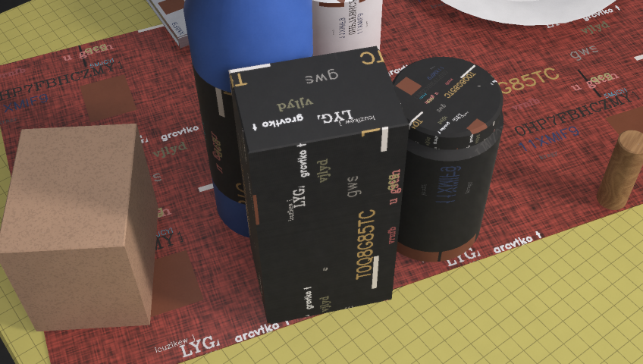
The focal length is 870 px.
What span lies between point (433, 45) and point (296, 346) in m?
0.31

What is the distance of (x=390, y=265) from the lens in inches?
22.38

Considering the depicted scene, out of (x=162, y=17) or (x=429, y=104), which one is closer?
(x=429, y=104)

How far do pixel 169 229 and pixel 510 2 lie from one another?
0.38 metres

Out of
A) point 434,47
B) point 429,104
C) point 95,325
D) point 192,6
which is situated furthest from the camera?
point 434,47

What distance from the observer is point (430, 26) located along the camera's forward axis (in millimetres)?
782

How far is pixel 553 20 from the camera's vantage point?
76.4 cm

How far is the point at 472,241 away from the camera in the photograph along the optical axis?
61.8cm

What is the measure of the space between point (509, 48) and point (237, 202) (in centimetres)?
30.1

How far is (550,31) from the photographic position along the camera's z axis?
2.547 feet

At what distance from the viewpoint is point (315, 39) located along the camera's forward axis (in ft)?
2.24

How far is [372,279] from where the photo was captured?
0.58m

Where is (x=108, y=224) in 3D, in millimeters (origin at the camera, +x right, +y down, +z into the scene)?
(-129, 26, 529)

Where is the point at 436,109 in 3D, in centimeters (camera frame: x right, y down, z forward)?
(7.0, -4.4, 53.0)

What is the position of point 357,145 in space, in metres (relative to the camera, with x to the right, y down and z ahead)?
(0.019, -0.019, 0.469)

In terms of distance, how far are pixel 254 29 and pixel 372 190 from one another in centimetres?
11.3

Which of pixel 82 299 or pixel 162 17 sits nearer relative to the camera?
pixel 82 299

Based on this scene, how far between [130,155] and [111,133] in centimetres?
2.5

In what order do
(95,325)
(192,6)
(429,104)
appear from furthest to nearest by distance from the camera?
(95,325)
(429,104)
(192,6)

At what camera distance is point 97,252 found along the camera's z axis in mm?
523

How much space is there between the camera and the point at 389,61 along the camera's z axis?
0.75m

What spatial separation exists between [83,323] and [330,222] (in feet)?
0.63
